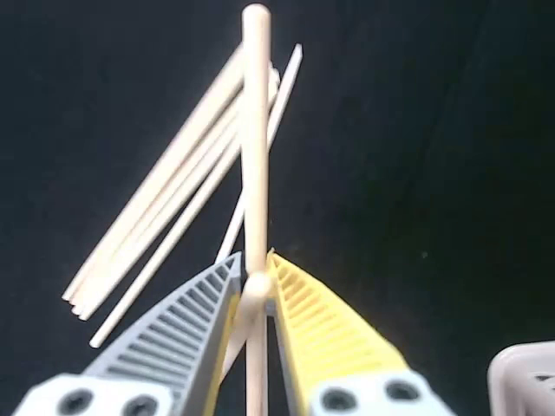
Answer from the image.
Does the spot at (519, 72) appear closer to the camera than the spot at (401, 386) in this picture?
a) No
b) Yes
a
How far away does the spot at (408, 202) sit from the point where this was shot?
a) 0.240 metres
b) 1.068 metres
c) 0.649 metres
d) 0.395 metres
a
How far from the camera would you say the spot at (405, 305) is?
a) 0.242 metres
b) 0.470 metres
a
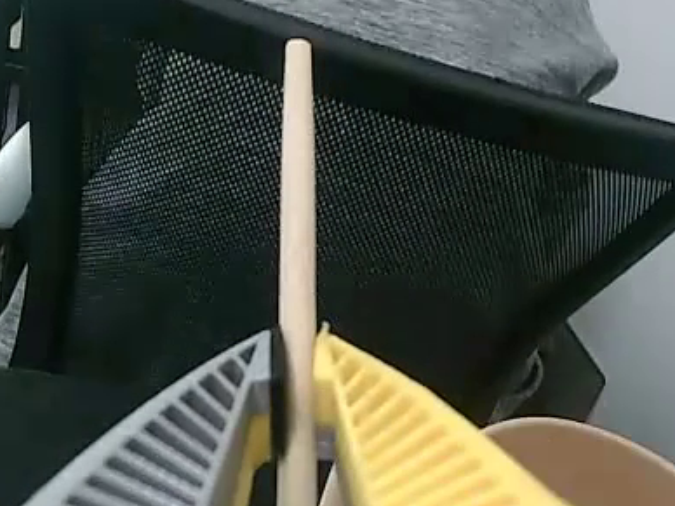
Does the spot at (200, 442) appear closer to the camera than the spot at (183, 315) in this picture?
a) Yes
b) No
a
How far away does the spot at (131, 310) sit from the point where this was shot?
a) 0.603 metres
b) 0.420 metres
a
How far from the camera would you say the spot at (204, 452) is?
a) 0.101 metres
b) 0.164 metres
a
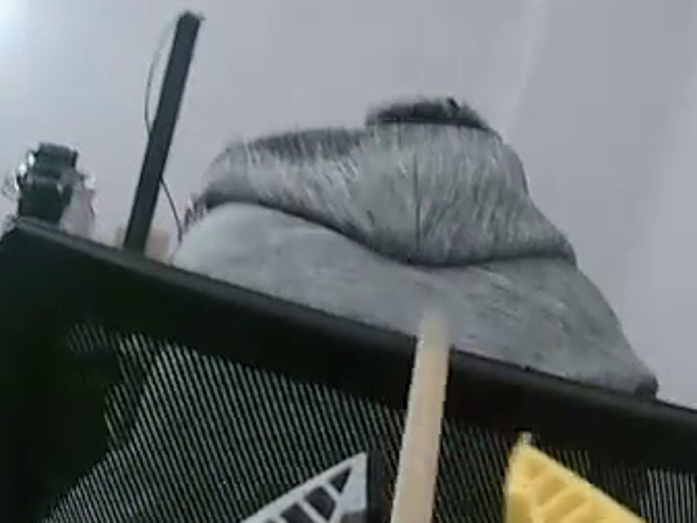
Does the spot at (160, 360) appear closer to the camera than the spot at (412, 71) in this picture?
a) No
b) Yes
b
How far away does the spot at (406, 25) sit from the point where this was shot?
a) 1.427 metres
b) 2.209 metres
b
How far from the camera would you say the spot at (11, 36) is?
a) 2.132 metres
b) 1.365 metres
a
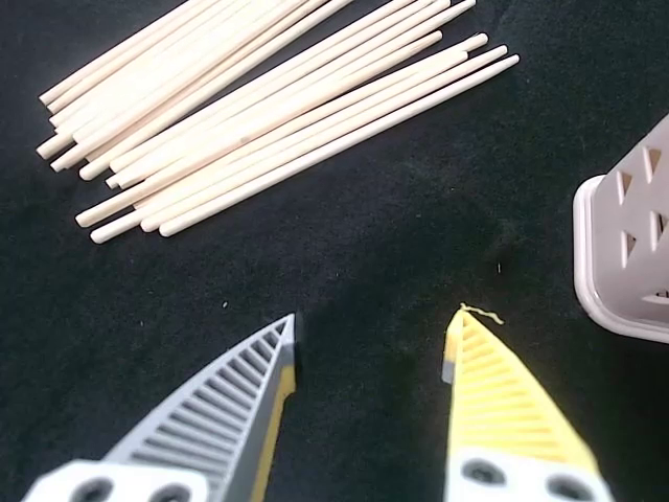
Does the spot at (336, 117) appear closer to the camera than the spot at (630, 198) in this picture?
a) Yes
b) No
b
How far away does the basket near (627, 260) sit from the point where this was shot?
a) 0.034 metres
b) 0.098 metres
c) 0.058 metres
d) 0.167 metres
d
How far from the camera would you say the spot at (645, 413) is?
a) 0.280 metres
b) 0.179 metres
b
